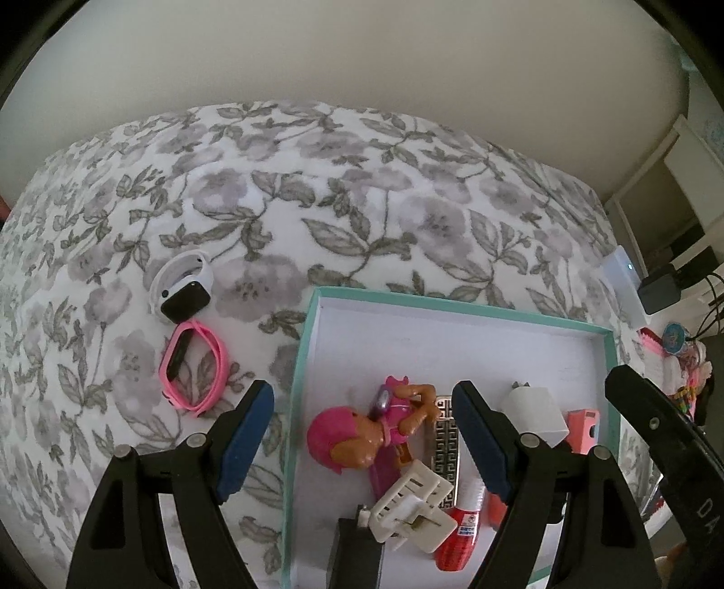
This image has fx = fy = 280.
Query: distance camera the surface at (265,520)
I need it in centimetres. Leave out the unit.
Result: 14.0
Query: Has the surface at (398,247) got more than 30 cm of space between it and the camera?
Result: nope
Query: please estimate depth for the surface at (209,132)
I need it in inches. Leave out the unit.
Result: 10.2
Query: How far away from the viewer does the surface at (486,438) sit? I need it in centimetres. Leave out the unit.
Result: 7.6
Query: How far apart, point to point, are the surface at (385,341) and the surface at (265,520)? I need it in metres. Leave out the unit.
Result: 0.153
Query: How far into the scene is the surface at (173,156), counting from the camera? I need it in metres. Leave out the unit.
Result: 0.241
